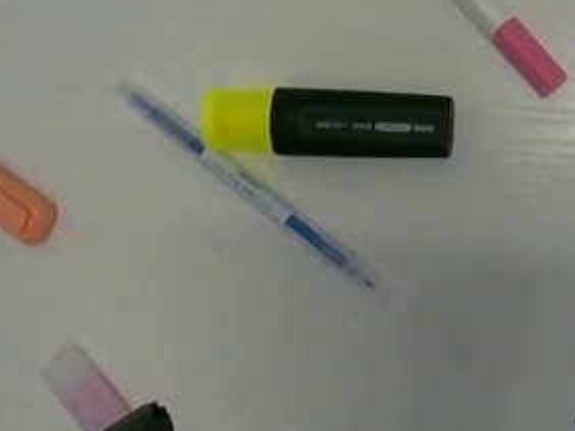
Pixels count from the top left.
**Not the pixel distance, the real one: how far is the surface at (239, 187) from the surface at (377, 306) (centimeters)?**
8.0

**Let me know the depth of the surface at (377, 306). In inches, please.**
13.2

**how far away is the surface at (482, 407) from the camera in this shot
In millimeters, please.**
318

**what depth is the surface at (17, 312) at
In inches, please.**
16.2

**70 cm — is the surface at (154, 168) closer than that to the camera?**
Yes

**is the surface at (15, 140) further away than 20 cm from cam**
Yes

